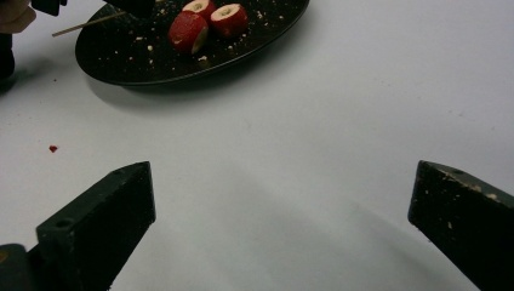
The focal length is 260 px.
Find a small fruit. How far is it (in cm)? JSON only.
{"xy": [188, 32], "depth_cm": 18.5}
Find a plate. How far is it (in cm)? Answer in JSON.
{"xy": [127, 56], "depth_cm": 21.8}
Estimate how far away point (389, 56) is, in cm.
18.0
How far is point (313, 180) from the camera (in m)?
0.136
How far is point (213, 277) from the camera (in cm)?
11.6
